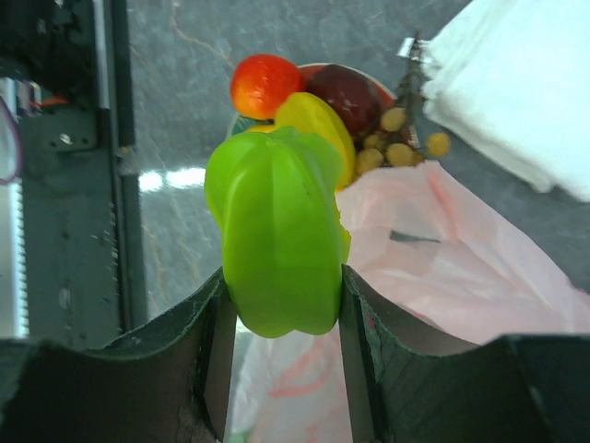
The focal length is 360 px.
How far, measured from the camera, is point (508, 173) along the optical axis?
0.423m

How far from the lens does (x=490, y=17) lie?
0.389 meters

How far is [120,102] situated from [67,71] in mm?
63

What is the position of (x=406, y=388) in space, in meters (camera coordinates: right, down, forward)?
(0.019, 0.028, 0.061)

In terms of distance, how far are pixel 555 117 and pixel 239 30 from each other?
0.374 meters

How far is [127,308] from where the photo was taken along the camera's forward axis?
1.431ft

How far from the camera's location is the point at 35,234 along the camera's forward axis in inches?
17.28

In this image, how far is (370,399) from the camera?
0.088 metres

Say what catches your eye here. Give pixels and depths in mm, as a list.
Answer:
- green fruit (277,231): 113 mm

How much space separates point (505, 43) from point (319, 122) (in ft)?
0.781

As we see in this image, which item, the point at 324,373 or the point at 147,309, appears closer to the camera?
the point at 324,373

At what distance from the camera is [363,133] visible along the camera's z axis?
0.361m

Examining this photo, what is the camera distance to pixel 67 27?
44.1cm

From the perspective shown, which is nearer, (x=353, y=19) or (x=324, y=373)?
(x=324, y=373)

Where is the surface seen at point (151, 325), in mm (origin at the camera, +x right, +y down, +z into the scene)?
(-34, 25, 86)

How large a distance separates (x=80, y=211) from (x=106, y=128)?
10.7 cm

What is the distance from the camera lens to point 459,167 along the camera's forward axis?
425 millimetres

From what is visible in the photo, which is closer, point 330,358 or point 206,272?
point 330,358
